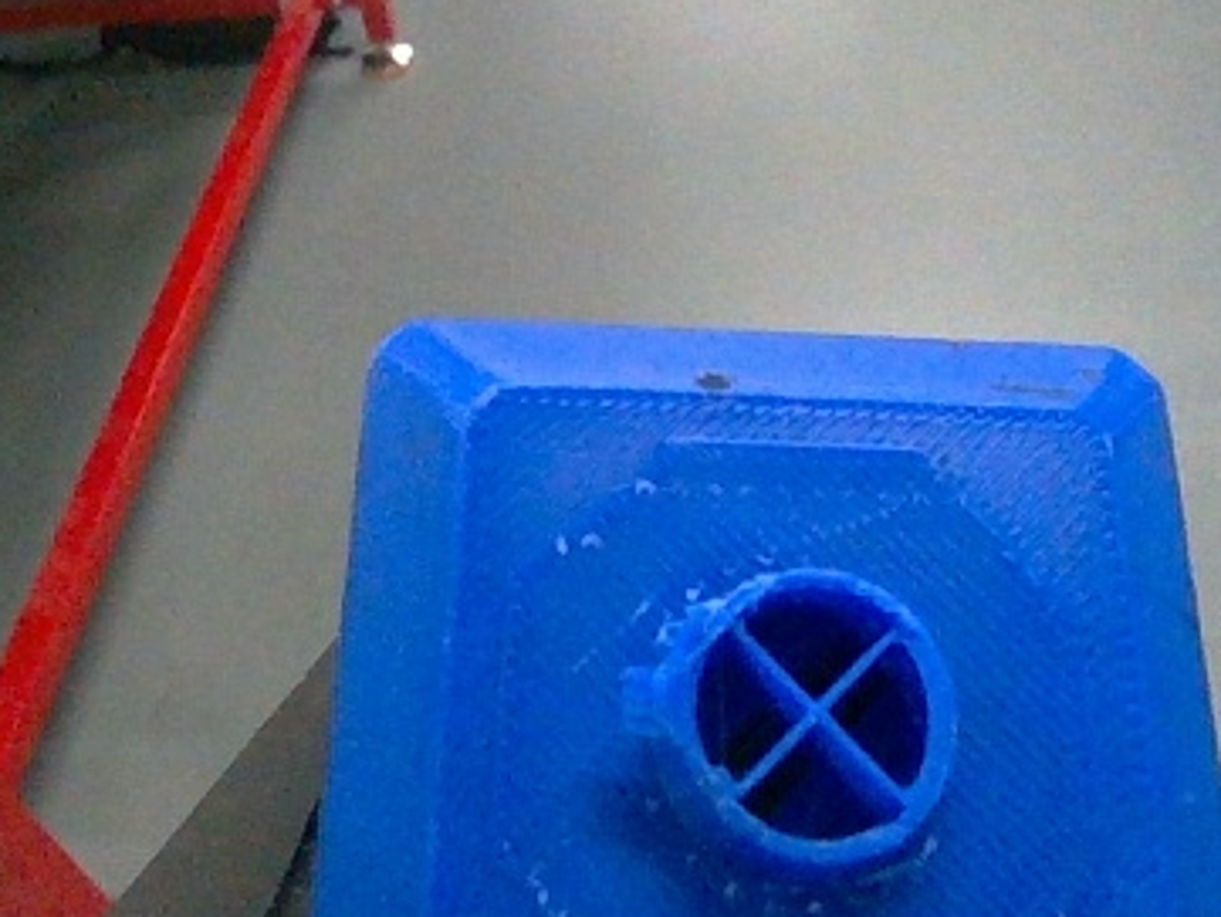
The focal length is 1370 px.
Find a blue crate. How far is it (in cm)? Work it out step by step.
Pixel: (772, 779)
Endpoints: (336, 720), (1209, 720)
Span in pixels = 1209 - 336 = 873 px
Physical span ≈ 4.3 cm
Distance = focal length × physical span / span in pixels = 1370 × 4.3 / 873 = 6.7 cm
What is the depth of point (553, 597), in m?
0.065
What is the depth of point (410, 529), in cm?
6.7
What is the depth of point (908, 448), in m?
0.069
